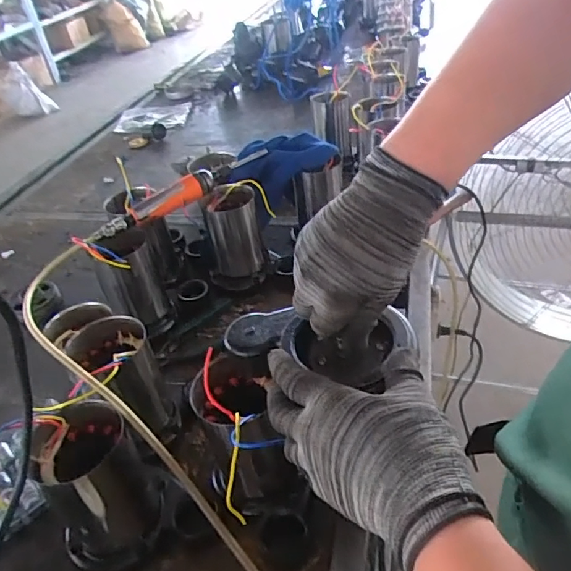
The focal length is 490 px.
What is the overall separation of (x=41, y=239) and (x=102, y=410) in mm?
748

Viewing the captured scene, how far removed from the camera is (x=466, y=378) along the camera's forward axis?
1.396 m

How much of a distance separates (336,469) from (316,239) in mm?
166

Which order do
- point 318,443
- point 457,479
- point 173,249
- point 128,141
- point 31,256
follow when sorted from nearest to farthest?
point 457,479 → point 318,443 → point 173,249 → point 31,256 → point 128,141

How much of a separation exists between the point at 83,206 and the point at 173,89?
0.897 metres

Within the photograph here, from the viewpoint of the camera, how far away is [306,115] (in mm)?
1561

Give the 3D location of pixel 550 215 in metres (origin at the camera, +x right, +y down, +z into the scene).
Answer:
(0.694, -0.182, 1.279)

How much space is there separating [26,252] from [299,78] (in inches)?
42.11

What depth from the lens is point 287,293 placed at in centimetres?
88.7

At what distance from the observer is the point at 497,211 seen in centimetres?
132.6

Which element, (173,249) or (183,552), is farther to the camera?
(173,249)

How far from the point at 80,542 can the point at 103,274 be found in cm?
36.3

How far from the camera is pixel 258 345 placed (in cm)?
43.8

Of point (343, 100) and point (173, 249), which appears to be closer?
point (173, 249)

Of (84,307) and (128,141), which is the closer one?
(84,307)

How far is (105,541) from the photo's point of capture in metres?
0.510

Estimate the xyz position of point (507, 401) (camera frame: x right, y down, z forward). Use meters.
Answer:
(0.603, 0.317, 1.332)

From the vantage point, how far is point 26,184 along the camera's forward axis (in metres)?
1.366

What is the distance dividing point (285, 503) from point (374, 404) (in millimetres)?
257

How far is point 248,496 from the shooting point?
20.94 inches

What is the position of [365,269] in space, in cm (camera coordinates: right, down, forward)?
(5.8, -1.2, 35.7)

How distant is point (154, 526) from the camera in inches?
21.09

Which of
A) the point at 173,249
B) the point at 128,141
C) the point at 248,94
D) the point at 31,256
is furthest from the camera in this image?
the point at 248,94
